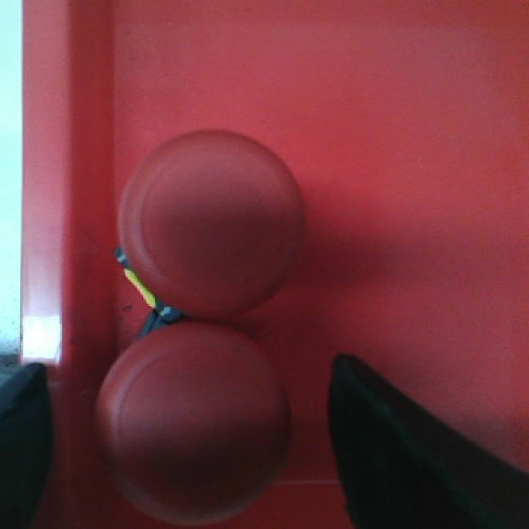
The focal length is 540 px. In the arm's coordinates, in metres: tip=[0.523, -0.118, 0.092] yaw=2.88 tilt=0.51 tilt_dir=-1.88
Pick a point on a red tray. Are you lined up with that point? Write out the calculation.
Red tray: pixel (415, 166)
Going straight down, the gripper lands at: (202, 403)
Gap right in the image ≈ 0.077 m
Gap up in the image ≈ 0.070 m
Image right, in the arm's axes = (cos(yaw), sin(yaw)) = (cos(2.88), sin(2.88)) = (-0.966, 0.259)
Image up, in the arm's axes = (-sin(yaw), cos(yaw)) = (-0.259, -0.966)
Move = gap right × image right + gap up × image up = 0.077 × (-0.966, 0.259) + 0.070 × (-0.259, -0.966) = (-0.093, -0.048) m
Goal = tip + move = (0.523, -0.118) + (-0.093, -0.048) = (0.430, -0.166) m
Distance to move = √((-0.093)² + (-0.048)²) = 0.105 m
Lined up (within 0.02 m)? 0.105 ≥ 0.02, so no
